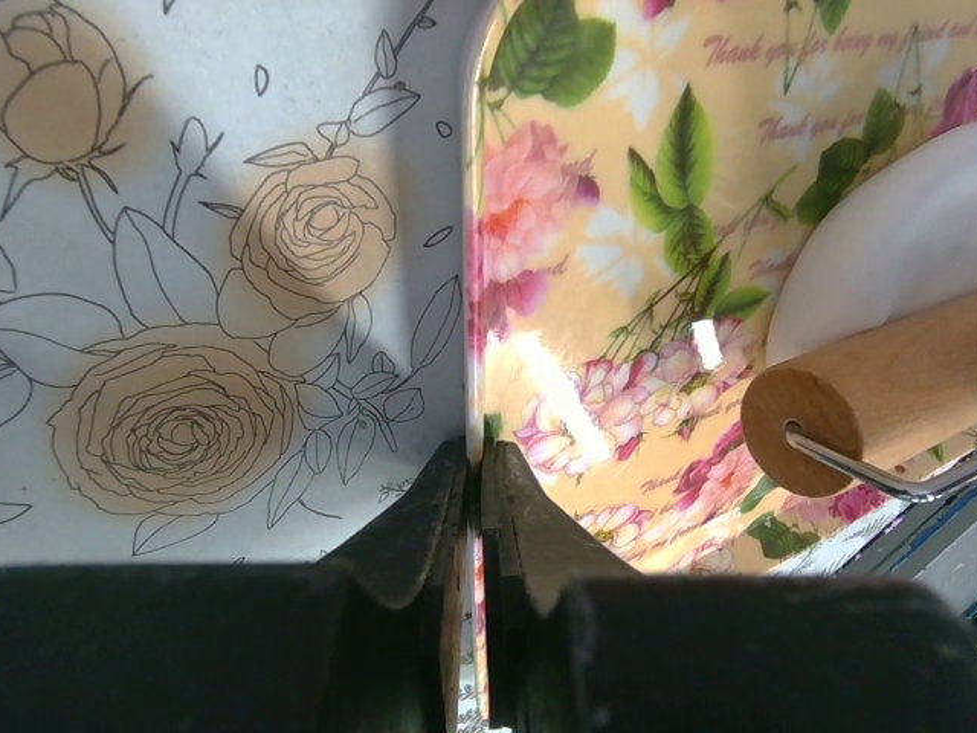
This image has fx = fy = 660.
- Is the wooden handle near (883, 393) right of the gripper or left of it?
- right
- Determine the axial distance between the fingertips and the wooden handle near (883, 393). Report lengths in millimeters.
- 6 mm
